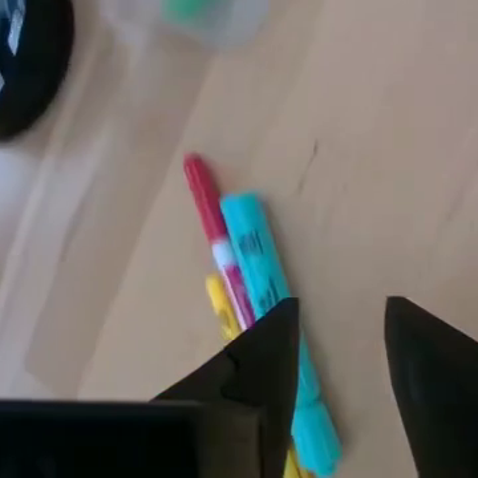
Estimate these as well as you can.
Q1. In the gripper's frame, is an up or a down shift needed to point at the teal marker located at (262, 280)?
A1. The gripper should go down.

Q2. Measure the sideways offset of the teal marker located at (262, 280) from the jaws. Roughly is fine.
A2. 23 mm to the left.

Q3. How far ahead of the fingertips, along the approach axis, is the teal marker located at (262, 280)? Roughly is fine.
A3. 74 mm ahead.

